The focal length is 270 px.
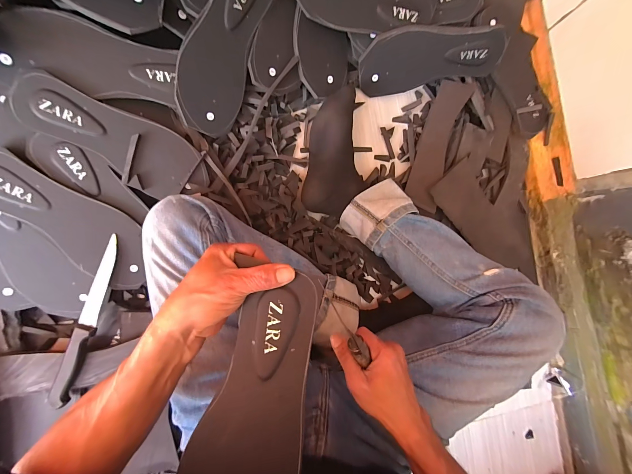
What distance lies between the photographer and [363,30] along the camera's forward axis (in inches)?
18.05

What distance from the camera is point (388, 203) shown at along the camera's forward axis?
45.1 cm

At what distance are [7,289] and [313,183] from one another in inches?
19.09

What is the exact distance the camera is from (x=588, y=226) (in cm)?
52.5

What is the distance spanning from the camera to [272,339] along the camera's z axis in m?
0.246

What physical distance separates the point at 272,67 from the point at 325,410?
0.524m

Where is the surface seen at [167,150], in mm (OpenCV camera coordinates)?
(-227, -133, 414)

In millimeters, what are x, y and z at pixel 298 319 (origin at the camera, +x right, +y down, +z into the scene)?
(-16, 76, 249)

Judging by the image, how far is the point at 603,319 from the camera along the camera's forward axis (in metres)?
0.523

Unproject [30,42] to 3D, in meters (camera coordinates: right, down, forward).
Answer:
(-0.359, -0.245, 0.340)

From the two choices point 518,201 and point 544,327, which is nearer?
point 544,327

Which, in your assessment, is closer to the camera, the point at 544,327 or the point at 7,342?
the point at 544,327

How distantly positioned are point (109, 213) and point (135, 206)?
0.112ft

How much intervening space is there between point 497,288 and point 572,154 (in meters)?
0.362

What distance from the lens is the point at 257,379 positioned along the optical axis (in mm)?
242

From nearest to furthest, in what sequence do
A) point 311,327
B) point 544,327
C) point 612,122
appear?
point 311,327
point 544,327
point 612,122

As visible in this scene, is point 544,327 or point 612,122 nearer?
point 544,327

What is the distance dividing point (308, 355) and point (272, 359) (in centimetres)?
3.3

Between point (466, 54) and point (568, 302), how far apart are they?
1.726 ft

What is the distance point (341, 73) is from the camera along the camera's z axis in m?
0.496

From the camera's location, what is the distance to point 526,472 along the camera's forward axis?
0.565 meters

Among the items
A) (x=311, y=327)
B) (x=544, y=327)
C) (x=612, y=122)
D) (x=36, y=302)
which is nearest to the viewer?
(x=311, y=327)

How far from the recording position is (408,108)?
542 millimetres
